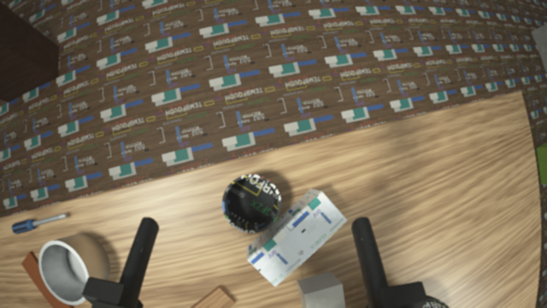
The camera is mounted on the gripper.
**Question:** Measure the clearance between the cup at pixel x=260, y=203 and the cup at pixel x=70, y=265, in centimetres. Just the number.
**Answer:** 14.1

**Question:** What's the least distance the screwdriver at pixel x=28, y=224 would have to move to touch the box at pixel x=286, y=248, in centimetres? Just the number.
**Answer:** 20.0

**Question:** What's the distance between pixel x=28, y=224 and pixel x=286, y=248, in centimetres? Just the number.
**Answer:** 29.3

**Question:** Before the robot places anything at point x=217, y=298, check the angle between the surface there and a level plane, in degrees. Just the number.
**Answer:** 0

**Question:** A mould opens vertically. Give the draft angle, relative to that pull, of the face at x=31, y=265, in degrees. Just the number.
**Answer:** 90

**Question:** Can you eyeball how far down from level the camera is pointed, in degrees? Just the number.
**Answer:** 83

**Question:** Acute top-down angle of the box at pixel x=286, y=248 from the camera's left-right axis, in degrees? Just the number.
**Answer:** 42

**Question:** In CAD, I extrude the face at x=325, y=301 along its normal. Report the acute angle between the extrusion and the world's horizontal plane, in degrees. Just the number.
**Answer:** 90

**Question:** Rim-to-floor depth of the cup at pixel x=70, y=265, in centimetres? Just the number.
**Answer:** 4.5

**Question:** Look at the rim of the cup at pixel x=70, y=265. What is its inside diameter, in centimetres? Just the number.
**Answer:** 5.9

